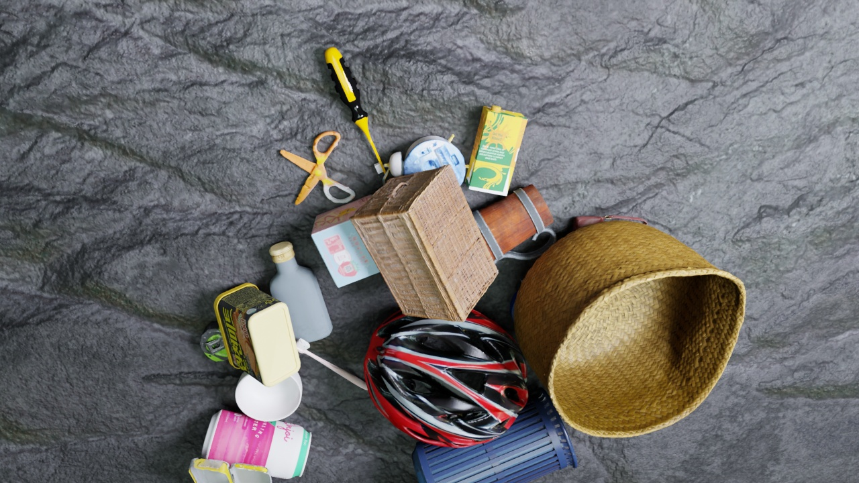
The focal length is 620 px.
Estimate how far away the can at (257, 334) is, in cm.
93.1
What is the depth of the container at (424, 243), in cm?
85.1
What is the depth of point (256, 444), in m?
0.988
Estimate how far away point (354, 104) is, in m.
0.848
